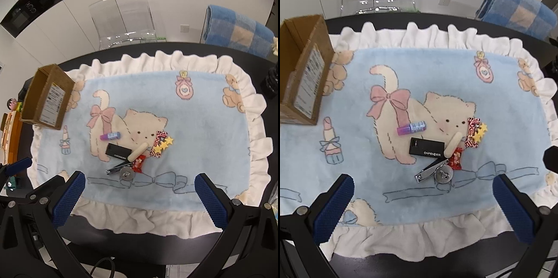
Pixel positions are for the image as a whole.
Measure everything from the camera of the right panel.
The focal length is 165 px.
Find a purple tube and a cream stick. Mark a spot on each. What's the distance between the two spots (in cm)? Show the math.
Purple tube: at (411, 128), depth ~ 31.3 cm
Cream stick: at (453, 144), depth ~ 32.4 cm
Gap in the image plane ~ 8.8 cm
Depth gap = 32.4 - 31.3 = 1.1 cm
Total distance = sqrt(gap in the image plane**2 + depth gap**2) = sqrt(8.8**2 + 1.1**2) = 8.9 cm
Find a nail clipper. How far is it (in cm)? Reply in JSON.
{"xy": [430, 170], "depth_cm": 31.1}
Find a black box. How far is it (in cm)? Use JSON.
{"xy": [427, 150], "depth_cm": 31.4}
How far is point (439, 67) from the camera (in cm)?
38.0
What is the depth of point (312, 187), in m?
0.258
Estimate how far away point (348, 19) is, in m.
0.394
